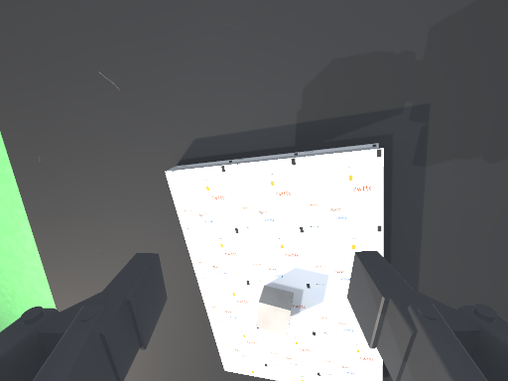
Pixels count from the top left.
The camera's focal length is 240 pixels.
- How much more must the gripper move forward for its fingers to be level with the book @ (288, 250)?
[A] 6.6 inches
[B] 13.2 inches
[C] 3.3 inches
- [C] 3.3 inches
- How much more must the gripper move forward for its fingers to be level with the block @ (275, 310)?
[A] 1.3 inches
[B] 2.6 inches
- [B] 2.6 inches
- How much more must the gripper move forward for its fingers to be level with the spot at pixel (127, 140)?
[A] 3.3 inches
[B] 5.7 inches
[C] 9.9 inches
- [B] 5.7 inches
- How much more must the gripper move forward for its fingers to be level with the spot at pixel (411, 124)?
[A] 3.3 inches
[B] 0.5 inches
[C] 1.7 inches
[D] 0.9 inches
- [A] 3.3 inches
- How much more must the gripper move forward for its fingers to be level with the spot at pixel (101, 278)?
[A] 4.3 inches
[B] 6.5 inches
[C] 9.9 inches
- [B] 6.5 inches
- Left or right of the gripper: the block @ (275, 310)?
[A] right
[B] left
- [A] right
